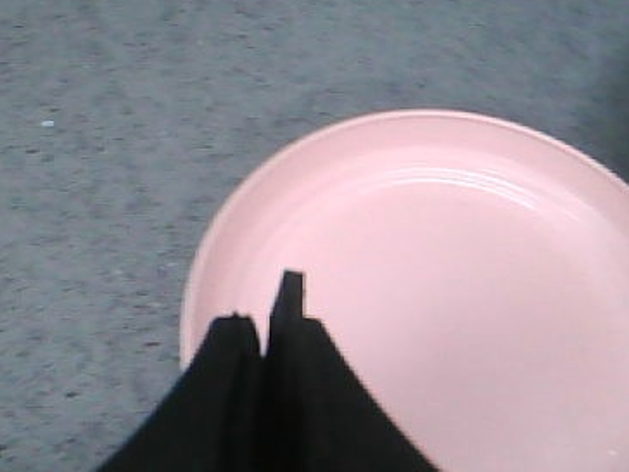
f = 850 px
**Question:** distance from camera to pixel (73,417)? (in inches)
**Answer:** 13.0 inches

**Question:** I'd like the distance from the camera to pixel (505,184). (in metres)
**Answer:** 0.364 metres

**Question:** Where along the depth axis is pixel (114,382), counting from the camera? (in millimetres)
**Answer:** 337 millimetres

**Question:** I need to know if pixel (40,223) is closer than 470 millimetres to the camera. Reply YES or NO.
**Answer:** YES

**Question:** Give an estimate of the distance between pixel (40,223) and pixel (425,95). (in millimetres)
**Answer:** 186 millimetres

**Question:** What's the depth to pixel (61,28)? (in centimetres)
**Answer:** 42.0 centimetres

